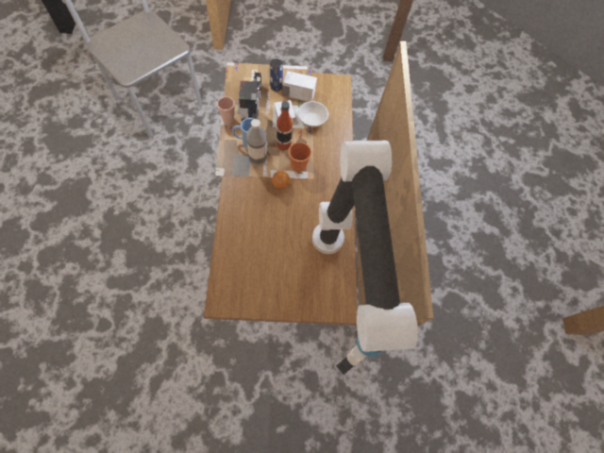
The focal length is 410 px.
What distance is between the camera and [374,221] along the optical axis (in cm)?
79.0

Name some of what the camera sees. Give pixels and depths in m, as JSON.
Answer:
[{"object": "box", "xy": [299, 86], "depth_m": 1.637}, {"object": "bowl", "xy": [312, 114], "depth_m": 1.672}, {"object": "cup", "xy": [299, 154], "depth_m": 1.552}, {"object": "bottle", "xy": [284, 127], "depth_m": 1.469}]

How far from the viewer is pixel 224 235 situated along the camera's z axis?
56.44 inches

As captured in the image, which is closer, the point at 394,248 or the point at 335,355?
the point at 394,248

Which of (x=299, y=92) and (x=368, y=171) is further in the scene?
(x=299, y=92)

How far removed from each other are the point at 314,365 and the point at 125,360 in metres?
0.93

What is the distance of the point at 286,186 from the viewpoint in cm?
150.5

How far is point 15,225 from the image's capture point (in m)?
2.25

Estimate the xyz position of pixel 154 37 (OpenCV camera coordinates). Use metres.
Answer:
(-0.824, -1.056, 2.264)

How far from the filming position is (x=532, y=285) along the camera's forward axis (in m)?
2.29

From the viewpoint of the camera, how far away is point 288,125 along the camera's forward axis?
1464 mm

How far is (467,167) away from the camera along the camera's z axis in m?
2.60

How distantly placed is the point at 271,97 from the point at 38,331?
1629 millimetres

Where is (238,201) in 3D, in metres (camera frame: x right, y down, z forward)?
(-0.234, -0.092, 1.492)

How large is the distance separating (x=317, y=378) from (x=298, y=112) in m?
1.28

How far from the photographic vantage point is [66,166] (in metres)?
2.42

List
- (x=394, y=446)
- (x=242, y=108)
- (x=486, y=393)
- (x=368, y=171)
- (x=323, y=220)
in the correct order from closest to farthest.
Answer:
1. (x=368, y=171)
2. (x=323, y=220)
3. (x=242, y=108)
4. (x=394, y=446)
5. (x=486, y=393)

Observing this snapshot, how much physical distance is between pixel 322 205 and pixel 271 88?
2.367 ft
